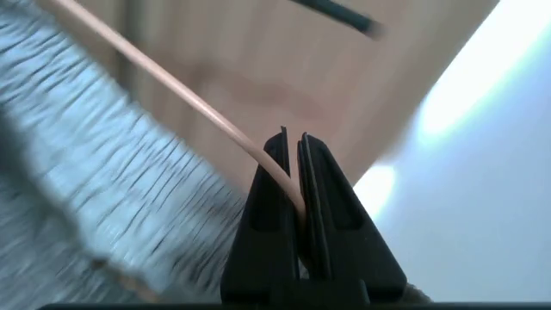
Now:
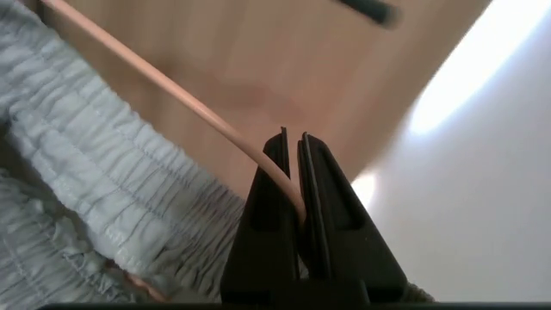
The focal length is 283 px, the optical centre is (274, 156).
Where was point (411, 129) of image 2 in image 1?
[420, 128]
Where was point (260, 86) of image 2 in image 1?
[280, 85]
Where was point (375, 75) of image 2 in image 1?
[385, 76]
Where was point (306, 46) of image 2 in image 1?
[321, 50]
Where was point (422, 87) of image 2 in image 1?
[430, 88]
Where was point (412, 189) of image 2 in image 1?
[420, 185]
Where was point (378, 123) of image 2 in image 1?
[389, 121]
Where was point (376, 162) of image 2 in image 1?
[387, 157]
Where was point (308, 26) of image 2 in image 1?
[323, 32]
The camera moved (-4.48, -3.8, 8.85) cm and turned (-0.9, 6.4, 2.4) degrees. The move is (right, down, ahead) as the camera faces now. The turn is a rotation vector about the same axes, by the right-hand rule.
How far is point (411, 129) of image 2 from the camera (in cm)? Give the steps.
Match in image 1: (420, 128)
Lens distortion: small
Corrected for the turn = (420, 128) rotated by (0.9, -6.4, -2.4) degrees = (381, 120)
Shift in x = 381 - 411 = -30 px
Pixels from centre = 381 - 274 = 107 px
Depth = (focal length * move right - pixels from centre * move ahead) / shift = (283 * (-4.48) - 107 * 8.85) / (-30) = (-1267.84 - 946.95) / (-30) = -2214.79 / (-30) = 73.8 cm
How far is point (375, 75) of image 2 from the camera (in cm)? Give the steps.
Match in image 1: (385, 76)
Lens distortion: small
Corrected for the turn = (385, 76) rotated by (0.9, -6.4, -2.4) degrees = (347, 70)
Shift in x = 347 - 375 = -28 px
Pixels from centre = 347 - 274 = 73 px
Depth = (focal length * move right - pixels from centre * move ahead) / shift = (283 * (-4.48) - 73 * 8.85) / (-28) = (-1267.84 - 646.05) / (-28) = -1913.89 / (-28) = 68.4 cm
